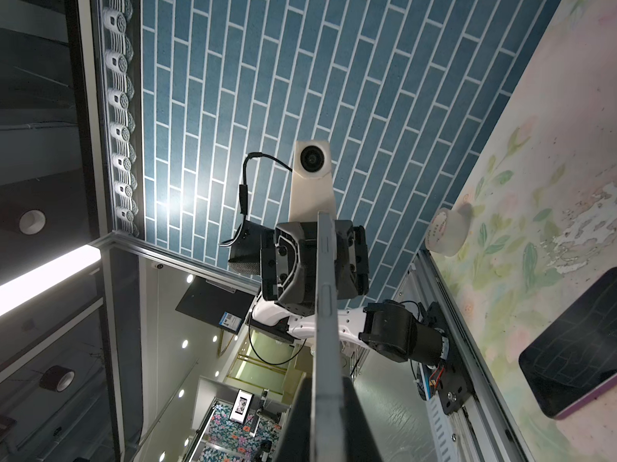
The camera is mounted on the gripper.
### In this picture, how far from the camera is the spot at pixel (560, 197) (centimeters)?
~32.1 centimetres.

### Is the spot at pixel (269, 133) more distant from the camera than 87 centimetres?
No.

### In this picture, how far from the camera is the spot at pixel (523, 208) (centimeters)?
~37.8 centimetres.

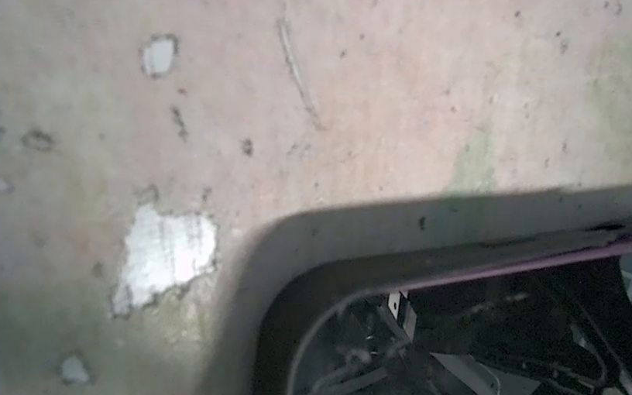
### In this picture, how far from the camera is the spot at pixel (183, 297) (centimeters)?
~7.4 centimetres.

### Is the spot at pixel (475, 209) more distant from the camera than 7 centimetres?
Yes.

### In this picture, how far from the camera is the spot at pixel (537, 66) (centimeters)?
~11.2 centimetres.

